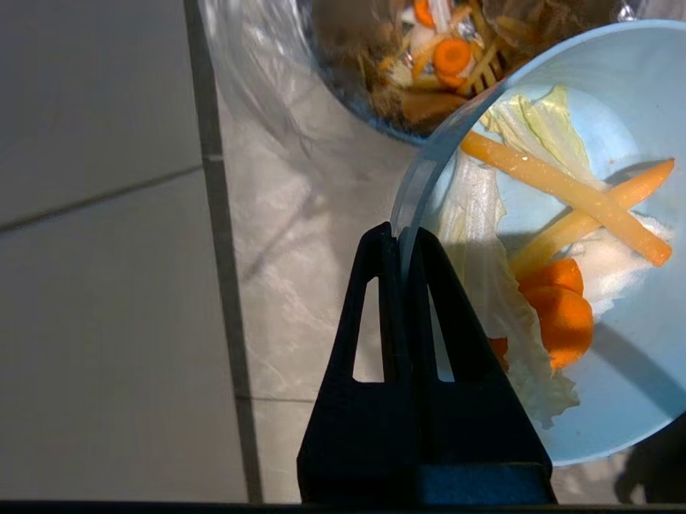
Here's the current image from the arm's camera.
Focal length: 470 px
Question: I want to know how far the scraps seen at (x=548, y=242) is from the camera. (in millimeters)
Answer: The depth is 147 millimeters.

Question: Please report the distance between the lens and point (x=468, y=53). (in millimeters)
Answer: Point (x=468, y=53) sits about 460 millimeters away.

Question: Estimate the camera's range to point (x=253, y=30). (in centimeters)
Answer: Maybe 23.7 centimeters.

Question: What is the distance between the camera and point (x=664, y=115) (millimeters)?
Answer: 129 millimeters, roughly.

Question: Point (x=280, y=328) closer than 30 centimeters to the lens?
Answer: no

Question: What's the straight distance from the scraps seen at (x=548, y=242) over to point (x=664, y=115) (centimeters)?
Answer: 4.7 centimeters or so.

